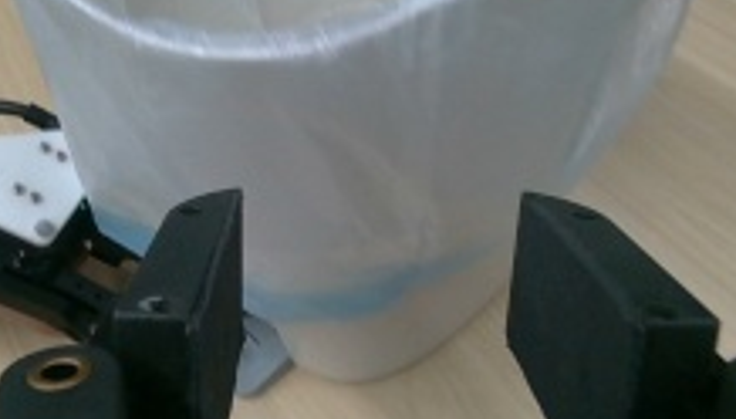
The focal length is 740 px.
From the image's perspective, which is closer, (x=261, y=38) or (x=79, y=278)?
(x=261, y=38)

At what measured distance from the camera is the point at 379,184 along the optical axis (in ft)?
0.681

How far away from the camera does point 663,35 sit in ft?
0.870

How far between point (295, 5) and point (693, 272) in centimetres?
25.0

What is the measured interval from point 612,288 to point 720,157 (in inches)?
15.79

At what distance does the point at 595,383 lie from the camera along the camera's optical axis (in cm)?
8.0

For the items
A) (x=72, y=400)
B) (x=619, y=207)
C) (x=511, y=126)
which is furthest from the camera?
(x=619, y=207)

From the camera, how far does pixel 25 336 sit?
1.311 ft

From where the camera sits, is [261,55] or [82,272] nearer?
[261,55]

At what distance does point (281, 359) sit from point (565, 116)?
20.3 centimetres

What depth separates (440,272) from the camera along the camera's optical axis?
26.9 cm

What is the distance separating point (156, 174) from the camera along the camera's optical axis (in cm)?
21.9

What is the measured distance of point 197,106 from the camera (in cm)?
18.5

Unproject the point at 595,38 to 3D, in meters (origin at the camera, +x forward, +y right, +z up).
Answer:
(0.218, 0.066, 0.050)

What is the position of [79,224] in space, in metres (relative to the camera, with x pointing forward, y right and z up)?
(0.337, -0.137, -0.007)

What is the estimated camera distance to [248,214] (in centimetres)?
21.8

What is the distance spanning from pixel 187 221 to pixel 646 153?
1.304 feet
